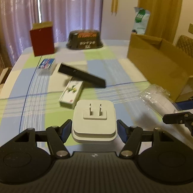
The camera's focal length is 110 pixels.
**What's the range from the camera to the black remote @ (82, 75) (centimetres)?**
31.4 centimetres

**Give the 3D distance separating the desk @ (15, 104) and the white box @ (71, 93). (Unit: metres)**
0.182 metres

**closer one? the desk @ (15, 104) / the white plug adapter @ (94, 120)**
the white plug adapter

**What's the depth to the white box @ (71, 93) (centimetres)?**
28.1 centimetres

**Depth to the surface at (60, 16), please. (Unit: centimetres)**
109.4 centimetres

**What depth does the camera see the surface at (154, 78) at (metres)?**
0.346 metres

